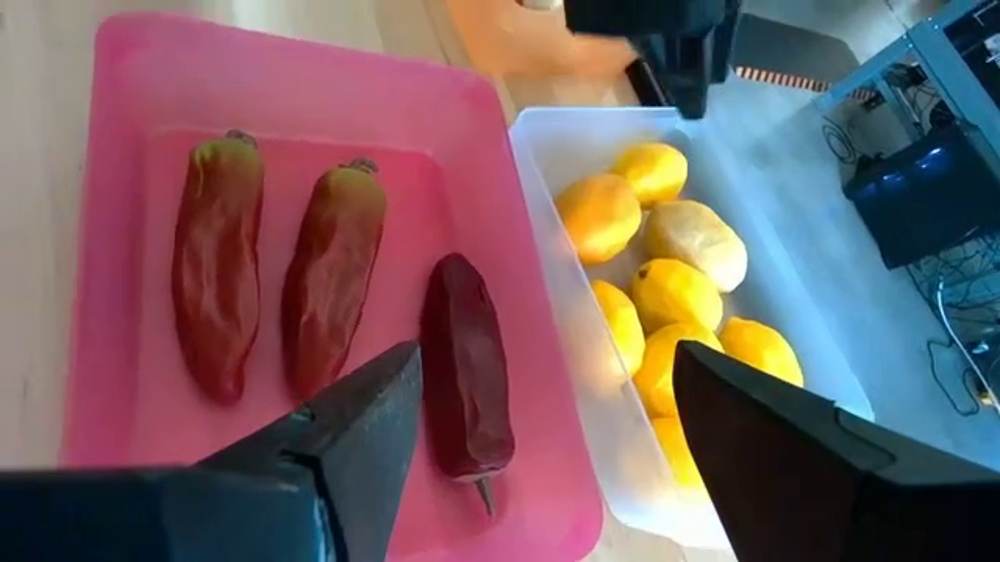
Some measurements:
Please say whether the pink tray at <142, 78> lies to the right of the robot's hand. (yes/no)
no

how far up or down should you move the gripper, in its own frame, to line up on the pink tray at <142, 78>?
0.061 m up

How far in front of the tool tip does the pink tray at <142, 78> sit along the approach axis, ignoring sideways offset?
around 0.156 m

